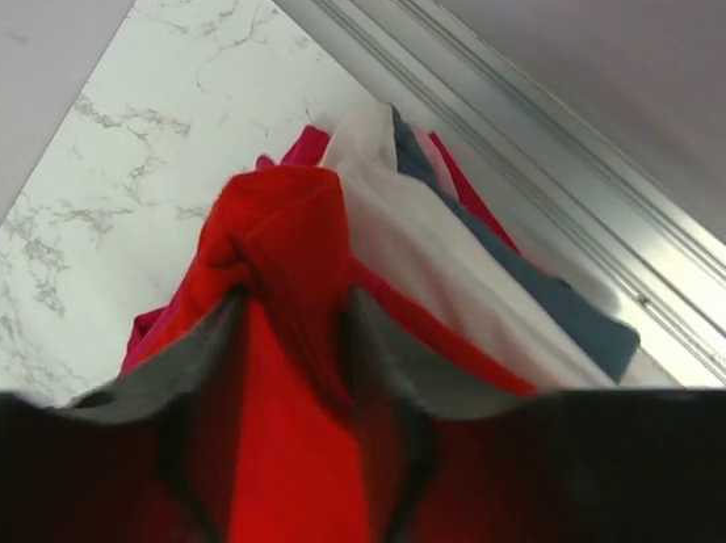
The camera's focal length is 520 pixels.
Relative to the gripper, how far over to the left or right is the red cloth located at (263, 241)? Report lengths in inches. Answer: Left 0.3 in
how much further does the gripper need to advance to be level with the red cloth located at (263, 241)
Report lengths in inches. Answer: 0.2 in
